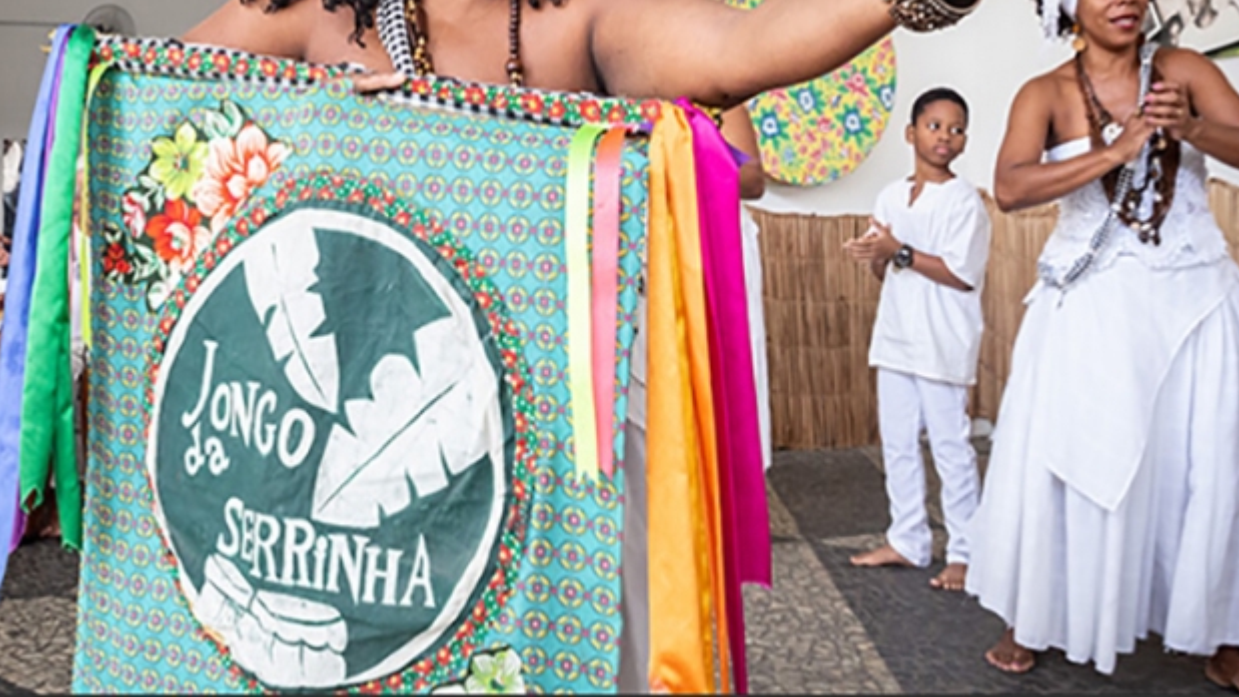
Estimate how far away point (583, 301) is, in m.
1.431
